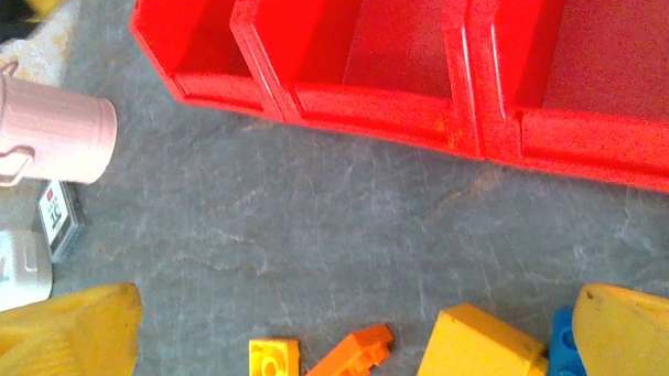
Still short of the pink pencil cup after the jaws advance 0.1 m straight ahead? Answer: yep
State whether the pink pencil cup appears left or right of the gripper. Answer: left
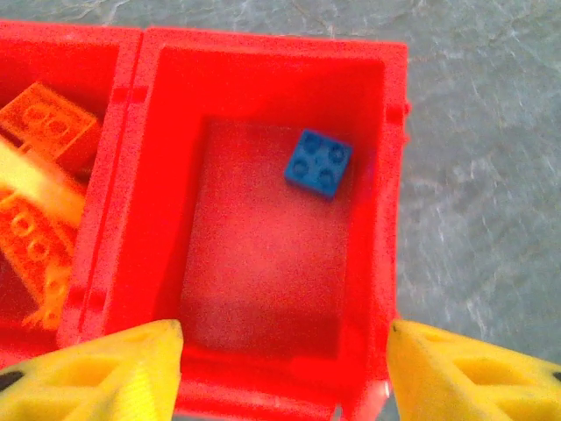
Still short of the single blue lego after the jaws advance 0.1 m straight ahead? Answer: yep
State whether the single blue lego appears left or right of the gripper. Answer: right
